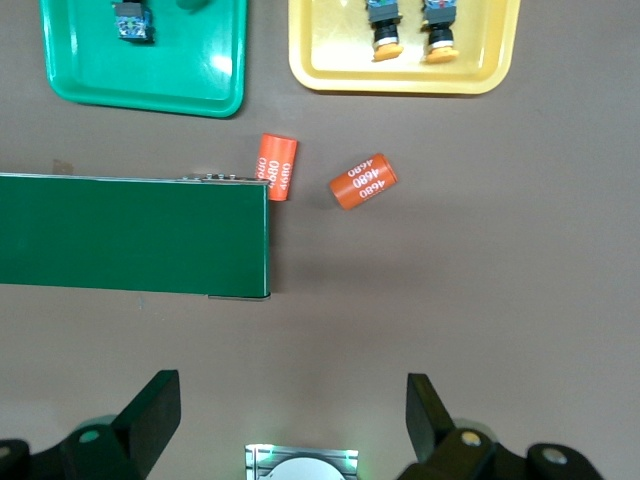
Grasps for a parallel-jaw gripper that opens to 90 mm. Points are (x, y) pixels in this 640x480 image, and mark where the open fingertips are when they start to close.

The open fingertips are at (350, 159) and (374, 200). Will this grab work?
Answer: Yes

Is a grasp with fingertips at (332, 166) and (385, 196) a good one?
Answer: Yes

